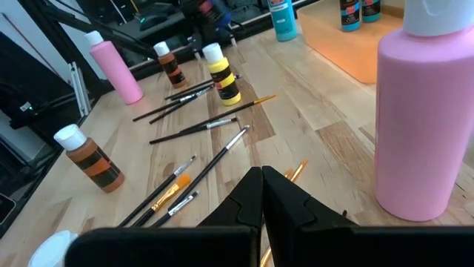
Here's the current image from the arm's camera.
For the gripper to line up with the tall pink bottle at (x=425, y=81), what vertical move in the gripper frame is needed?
up: 3.8 cm

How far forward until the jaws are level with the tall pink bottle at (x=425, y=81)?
2.4 cm

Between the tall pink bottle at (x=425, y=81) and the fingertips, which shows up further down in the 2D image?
the fingertips

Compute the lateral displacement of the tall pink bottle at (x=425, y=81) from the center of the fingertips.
right: 8.1 cm

